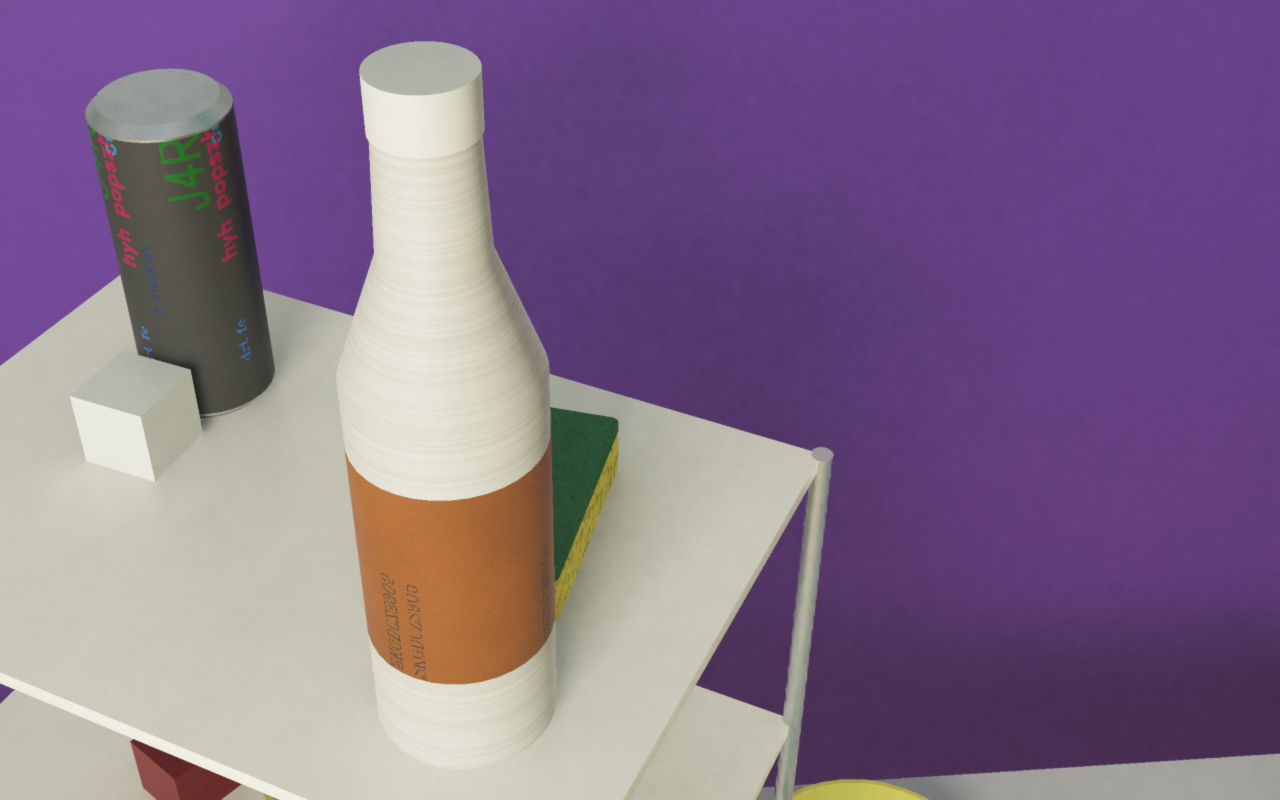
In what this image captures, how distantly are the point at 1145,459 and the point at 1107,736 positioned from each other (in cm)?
35.7

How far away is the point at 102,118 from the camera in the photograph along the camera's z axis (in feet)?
1.874

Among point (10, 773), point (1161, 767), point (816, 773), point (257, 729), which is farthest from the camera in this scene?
point (816, 773)

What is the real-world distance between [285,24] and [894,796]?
653 millimetres

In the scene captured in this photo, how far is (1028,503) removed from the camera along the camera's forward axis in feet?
4.387

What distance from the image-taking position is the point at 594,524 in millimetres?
596

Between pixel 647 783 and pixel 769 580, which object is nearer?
pixel 647 783

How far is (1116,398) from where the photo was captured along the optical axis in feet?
4.182

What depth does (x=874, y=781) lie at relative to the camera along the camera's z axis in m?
1.084

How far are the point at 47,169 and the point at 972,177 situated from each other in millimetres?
640

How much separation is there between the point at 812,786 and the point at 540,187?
0.454 meters

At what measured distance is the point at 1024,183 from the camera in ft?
3.743

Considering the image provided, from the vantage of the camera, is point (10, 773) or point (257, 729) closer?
point (257, 729)

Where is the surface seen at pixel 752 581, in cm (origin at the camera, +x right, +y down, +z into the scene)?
(4.2, 6.7, 58.4)

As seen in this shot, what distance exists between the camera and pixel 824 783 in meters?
1.082

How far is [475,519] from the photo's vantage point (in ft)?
1.459

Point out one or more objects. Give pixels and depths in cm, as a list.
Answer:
- bottle (447, 432): 42.4 cm
- block (137, 415): 59.7 cm

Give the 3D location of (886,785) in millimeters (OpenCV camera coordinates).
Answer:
(169, 264, 1082)
